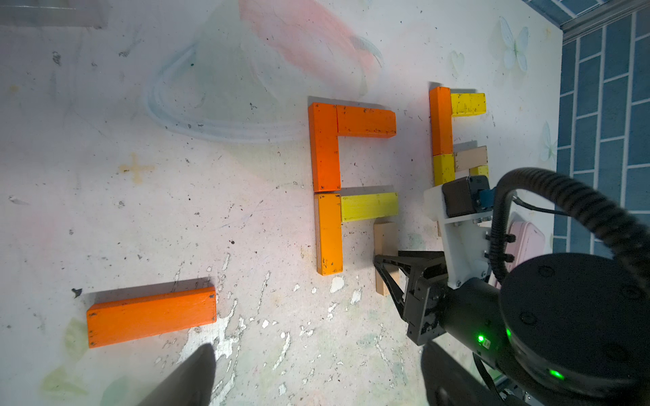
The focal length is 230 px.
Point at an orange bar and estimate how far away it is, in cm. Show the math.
Location: (362, 121)
Opposite edges: (365, 136), (366, 108)
Apparent size = sqrt((366 - 365)^2 + (136 - 108)^2) = 28 px
Real size ≈ 3.2 cm
Distance from the camera = focal length * real size / apparent size = 230 * 3.2 / 28 = 26.3 cm
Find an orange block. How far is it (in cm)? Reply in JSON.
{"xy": [123, 320], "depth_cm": 18.0}
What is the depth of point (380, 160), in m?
0.303
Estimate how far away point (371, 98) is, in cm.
29.1
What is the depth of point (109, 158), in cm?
18.2
